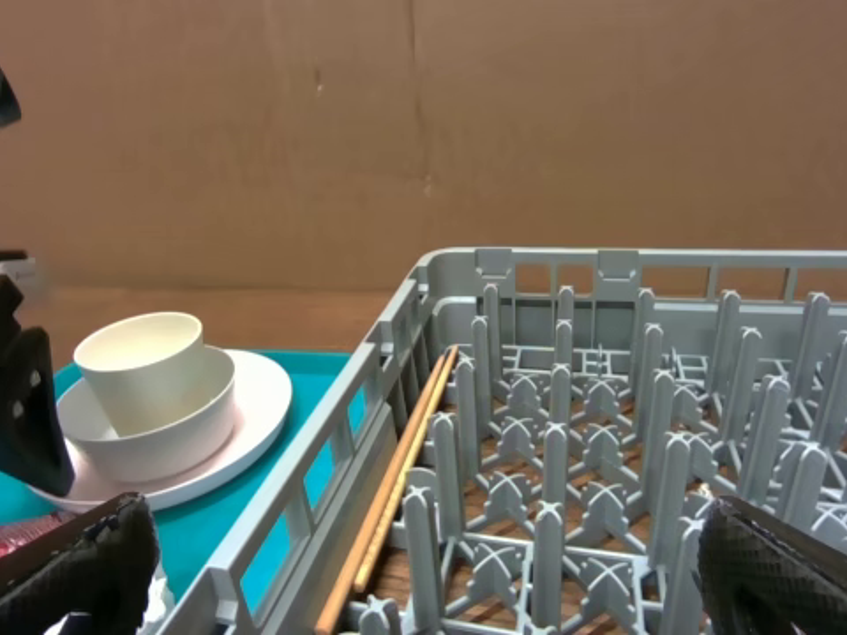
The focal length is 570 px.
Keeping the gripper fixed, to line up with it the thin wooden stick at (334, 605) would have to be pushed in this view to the right.
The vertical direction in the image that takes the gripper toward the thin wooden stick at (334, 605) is down.
